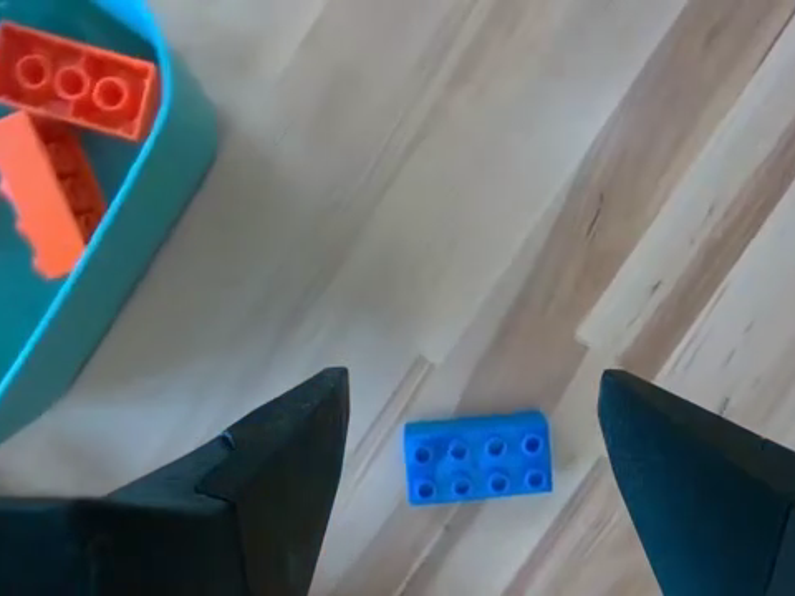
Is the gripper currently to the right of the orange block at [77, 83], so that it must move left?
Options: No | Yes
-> Yes
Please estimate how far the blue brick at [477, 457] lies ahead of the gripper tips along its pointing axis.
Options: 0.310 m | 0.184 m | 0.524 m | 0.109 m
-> 0.109 m
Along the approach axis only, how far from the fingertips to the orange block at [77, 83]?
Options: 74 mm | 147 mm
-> 147 mm
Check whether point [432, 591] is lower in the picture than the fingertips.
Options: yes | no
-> yes
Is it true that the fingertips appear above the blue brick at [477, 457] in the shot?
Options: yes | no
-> yes
